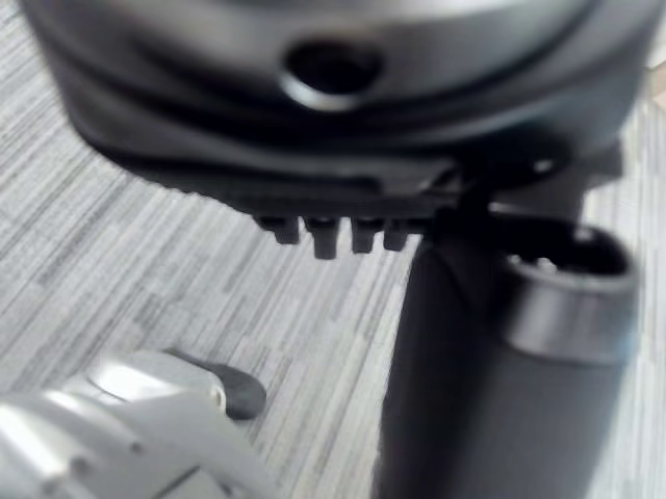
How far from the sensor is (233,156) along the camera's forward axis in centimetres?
6.5

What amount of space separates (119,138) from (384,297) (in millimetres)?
620

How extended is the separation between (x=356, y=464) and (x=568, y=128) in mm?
662

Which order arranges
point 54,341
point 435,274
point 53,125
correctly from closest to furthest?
point 435,274 → point 54,341 → point 53,125

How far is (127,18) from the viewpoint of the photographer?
2.30 inches

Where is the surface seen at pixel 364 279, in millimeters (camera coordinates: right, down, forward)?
(38, 20, 660)

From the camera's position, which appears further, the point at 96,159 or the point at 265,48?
the point at 96,159

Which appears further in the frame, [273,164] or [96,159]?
[96,159]

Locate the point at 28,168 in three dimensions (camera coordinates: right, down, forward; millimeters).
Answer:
(-539, -173, 511)

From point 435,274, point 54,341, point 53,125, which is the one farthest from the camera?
point 53,125

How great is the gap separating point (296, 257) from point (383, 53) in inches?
22.68

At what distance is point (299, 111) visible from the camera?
62 mm

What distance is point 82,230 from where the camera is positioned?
20.49 inches

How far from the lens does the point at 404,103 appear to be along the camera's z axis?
58 mm

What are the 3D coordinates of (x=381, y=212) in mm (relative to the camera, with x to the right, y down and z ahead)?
(7, -11, 60)

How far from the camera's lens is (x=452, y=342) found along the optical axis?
0.160 ft

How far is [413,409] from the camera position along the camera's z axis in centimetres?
5.6

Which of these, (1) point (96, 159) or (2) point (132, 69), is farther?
(1) point (96, 159)

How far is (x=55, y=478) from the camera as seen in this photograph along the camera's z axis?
0.428 feet

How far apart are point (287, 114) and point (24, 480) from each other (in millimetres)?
187

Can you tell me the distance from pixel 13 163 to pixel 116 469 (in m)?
0.632

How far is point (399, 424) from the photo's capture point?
0.060 m

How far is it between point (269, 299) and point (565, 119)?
1.913 ft
